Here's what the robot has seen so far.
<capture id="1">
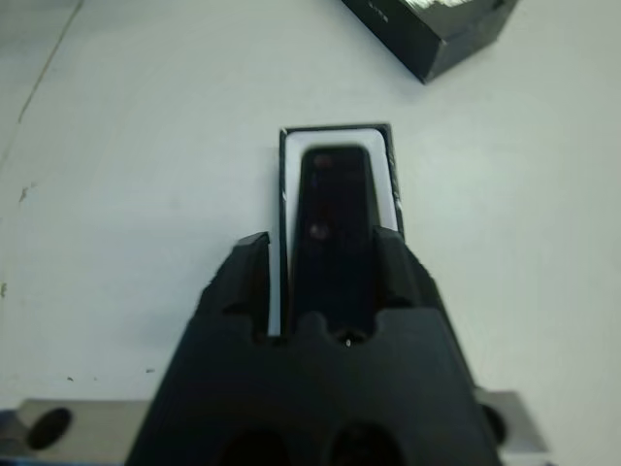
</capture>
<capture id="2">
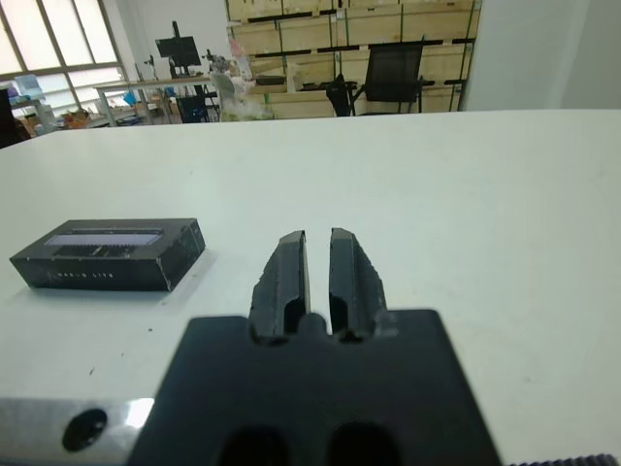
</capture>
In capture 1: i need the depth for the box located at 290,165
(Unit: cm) about 11.9 cm
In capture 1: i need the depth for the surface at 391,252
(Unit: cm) about 8.9 cm
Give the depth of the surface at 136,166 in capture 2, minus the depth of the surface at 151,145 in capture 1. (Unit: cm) 29.2 cm
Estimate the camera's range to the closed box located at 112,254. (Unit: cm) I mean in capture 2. about 18.6 cm
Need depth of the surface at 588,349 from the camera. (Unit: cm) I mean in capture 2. about 13.0 cm
